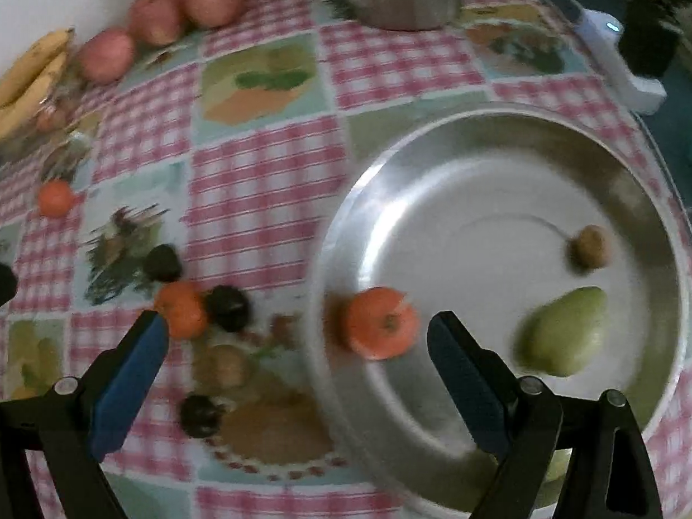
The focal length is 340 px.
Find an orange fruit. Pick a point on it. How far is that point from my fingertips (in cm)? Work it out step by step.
Where the fingertips would meet: pixel (298, 314), depth ≈ 12.9 cm
Orange fruit: pixel (382, 324), depth ≈ 14.7 cm
Forward = object depth - fingertip depth = 14.7 - 12.9 = 1.8 cm
Right of the fingertips ≈ 3.8 cm
Down from the fingertips ≈ 1.0 cm
Distance = √(forward² + right² + down²) = √(1.8² + 3.8² + 1.0²) = 4.3 cm
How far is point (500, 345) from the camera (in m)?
0.152
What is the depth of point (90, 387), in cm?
6.6
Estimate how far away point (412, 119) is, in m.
0.223
